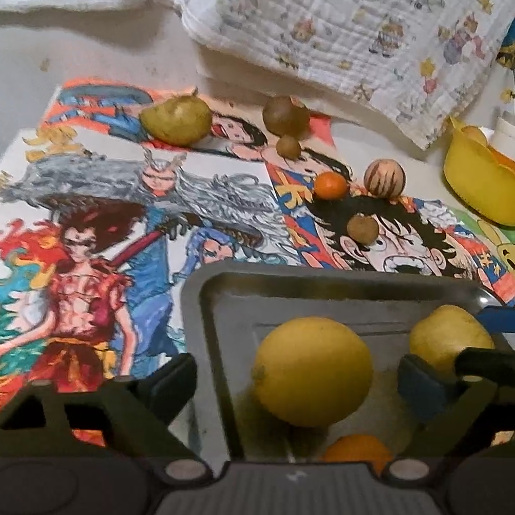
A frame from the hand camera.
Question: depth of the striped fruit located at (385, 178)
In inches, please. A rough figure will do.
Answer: 17

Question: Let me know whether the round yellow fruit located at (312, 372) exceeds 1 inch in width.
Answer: Yes.

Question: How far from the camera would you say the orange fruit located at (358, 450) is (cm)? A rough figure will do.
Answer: 16

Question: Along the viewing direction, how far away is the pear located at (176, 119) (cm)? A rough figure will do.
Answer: 34

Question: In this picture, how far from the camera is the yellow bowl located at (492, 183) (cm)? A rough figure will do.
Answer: 49

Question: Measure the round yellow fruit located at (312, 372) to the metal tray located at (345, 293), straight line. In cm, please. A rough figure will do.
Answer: 13

